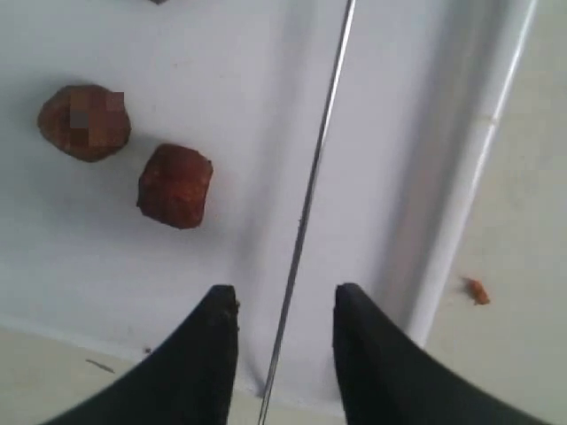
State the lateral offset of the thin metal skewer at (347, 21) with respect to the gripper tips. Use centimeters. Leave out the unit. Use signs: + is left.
-1.7

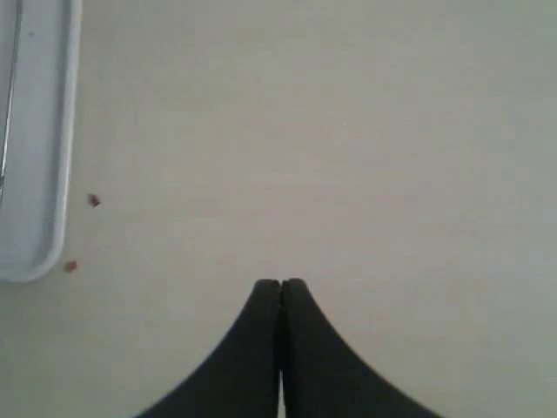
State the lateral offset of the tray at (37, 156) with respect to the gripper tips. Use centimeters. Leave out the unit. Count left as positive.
16.4

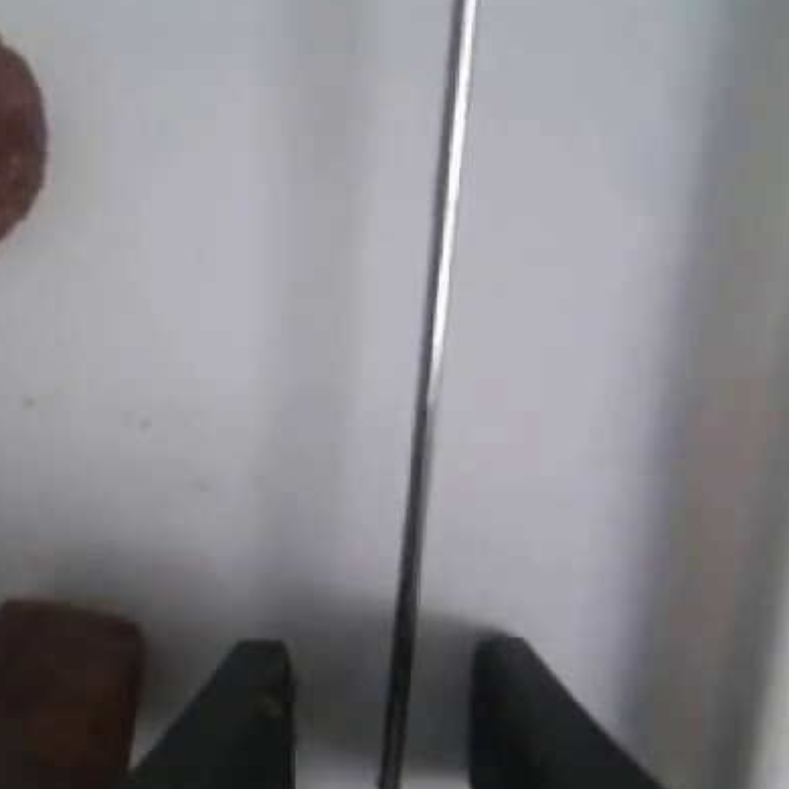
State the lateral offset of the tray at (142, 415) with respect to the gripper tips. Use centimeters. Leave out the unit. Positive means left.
2.9

